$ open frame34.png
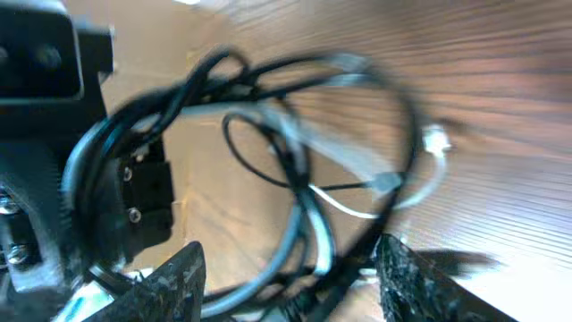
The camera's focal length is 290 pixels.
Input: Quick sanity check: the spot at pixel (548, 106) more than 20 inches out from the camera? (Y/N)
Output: N
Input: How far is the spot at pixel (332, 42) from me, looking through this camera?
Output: About 14.3 inches from the camera.
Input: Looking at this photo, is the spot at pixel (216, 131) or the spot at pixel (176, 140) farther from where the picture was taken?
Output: Probably the spot at pixel (176, 140).
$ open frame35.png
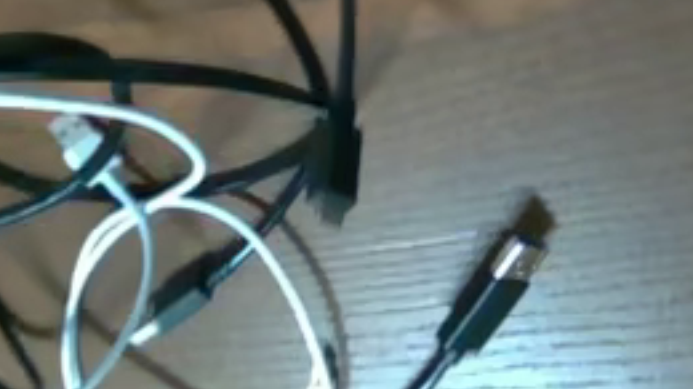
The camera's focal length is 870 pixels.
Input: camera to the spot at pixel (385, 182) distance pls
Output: 10.1 inches from the camera.
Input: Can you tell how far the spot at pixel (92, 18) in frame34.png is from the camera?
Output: Close to 28.9 inches.
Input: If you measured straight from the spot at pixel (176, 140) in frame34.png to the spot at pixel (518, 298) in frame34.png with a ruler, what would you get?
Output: It comes to 33.8 inches.
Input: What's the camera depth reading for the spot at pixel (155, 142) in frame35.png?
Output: Around 10.9 inches.
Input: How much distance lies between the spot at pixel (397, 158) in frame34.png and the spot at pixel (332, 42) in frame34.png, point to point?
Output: The distance is about 6.8 inches.
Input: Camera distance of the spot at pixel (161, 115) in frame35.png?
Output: Close to 10.7 inches.
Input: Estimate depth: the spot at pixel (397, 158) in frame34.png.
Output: Approximately 11.4 inches.
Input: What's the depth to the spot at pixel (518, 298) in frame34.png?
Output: Depth: 8.2 inches.
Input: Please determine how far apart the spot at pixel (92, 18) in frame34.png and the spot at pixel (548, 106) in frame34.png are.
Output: Looks like 36.2 inches.
